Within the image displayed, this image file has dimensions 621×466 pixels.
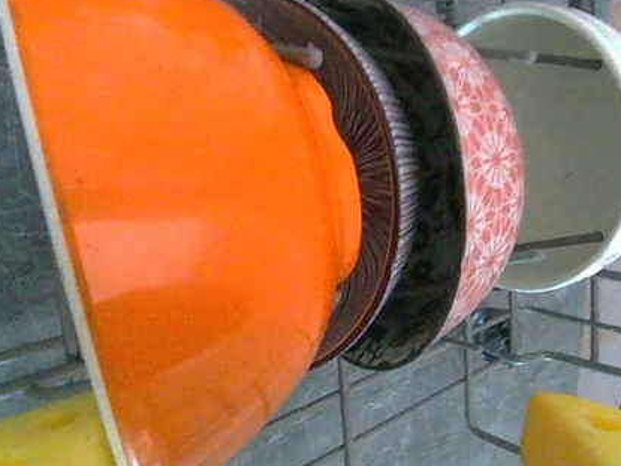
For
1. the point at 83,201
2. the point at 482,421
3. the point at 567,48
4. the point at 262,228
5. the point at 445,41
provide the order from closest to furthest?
1. the point at 83,201
2. the point at 262,228
3. the point at 445,41
4. the point at 567,48
5. the point at 482,421

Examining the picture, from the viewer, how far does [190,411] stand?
0.082 metres

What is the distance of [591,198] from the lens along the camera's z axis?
235mm

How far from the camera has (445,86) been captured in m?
0.134

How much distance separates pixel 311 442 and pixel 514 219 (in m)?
0.187

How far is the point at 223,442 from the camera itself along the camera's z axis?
0.090 meters

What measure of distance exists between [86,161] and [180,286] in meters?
0.020

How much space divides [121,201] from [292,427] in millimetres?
239

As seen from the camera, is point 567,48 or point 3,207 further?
point 567,48

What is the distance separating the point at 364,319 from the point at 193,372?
0.253 feet

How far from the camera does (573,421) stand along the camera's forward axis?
7.9 centimetres

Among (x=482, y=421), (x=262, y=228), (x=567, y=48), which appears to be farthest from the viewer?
(x=482, y=421)

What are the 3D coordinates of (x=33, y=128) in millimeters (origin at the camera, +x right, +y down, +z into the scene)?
(-31, -12, 65)

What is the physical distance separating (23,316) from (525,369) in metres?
0.339

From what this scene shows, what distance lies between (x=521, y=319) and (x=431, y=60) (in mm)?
310

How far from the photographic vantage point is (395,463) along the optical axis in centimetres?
33.7

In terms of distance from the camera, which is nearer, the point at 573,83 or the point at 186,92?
the point at 186,92

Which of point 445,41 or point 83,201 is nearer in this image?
point 83,201

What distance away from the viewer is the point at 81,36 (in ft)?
0.230

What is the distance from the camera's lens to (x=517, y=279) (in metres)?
0.240

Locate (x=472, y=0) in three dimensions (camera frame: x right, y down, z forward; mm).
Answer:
(99, -143, 348)

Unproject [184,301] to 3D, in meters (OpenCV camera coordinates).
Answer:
(-0.016, 0.009, 0.077)

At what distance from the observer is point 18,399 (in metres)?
0.209
